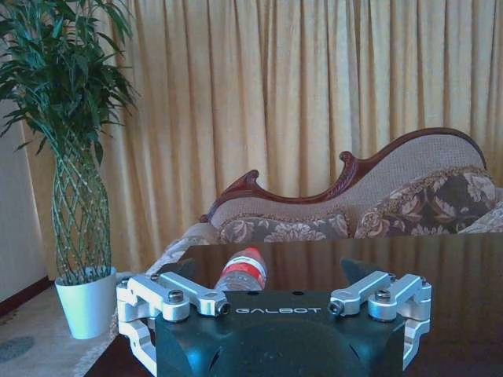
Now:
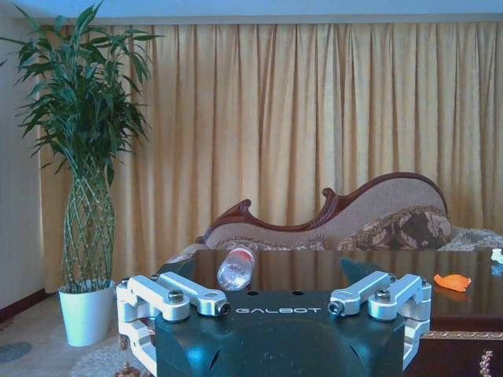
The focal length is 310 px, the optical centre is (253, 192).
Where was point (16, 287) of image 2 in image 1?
[16, 278]
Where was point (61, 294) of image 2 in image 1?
[58, 286]
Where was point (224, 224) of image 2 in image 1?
[230, 199]
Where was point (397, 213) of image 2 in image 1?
[430, 176]
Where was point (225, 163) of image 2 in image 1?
[227, 130]
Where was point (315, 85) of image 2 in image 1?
[325, 31]
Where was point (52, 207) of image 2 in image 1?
[44, 191]
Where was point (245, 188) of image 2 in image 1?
[251, 157]
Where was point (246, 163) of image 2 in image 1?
[251, 129]
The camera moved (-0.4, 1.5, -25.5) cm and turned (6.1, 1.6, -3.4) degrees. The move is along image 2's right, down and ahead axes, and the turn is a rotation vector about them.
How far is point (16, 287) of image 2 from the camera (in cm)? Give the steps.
Match in image 1: (16, 278)
Lens distortion: small
Without the rotation = (16, 278) rotated by (-6.1, -1.6, 3.4) degrees = (-13, 302)
Shift in x = -13 - 16 = -29 px
Pixels from centre = -13 - 253 = -266 px
Depth = (focal length * move right - pixels from centre * move ahead) / shift = (310 * (-0.4) - (-266) * (-25.5)) / (-29) = (-124 - 6783) / (-29) = -6907 / (-29) = 238.2 cm
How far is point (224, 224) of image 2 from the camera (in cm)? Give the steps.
Match in image 1: (230, 199)
Lens distortion: small
Without the rotation = (230, 199) rotated by (-6.1, -1.6, 3.4) degrees = (220, 231)
Shift in y = 231 - 224 = 7 px, too small to triangulate
Estimated depth: about 210.2 cm
